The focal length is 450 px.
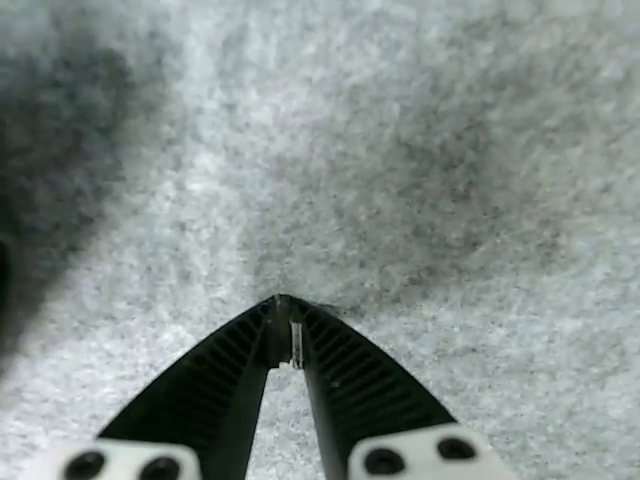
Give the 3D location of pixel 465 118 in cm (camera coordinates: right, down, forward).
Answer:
(3.2, -2.4, 9.2)

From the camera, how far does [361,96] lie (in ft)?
0.292

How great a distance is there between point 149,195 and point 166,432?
4.8cm

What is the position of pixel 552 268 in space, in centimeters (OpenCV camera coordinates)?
(6.1, 0.8, 11.5)

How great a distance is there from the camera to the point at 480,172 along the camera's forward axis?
99 mm

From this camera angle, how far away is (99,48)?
83 mm

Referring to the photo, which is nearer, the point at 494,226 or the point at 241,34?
the point at 241,34

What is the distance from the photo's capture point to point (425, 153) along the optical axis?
0.096m

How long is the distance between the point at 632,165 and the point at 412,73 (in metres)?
0.055

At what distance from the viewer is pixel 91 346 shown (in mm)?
124

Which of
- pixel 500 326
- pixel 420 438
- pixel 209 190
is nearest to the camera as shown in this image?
pixel 420 438

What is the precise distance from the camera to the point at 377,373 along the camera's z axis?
9.4cm

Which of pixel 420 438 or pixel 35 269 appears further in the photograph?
pixel 35 269

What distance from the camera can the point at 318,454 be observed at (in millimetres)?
156

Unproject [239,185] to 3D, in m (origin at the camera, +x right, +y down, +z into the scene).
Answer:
(-0.015, -0.011, 0.099)

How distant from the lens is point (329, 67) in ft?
0.282

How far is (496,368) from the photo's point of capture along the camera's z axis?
0.442 ft

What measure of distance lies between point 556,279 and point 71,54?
0.120 m

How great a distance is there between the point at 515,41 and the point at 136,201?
83mm

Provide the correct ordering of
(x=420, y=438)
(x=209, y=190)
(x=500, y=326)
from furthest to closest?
1. (x=500, y=326)
2. (x=209, y=190)
3. (x=420, y=438)

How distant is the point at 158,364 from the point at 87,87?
3.05 inches

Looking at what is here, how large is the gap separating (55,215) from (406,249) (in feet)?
0.265

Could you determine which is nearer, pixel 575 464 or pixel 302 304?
pixel 302 304
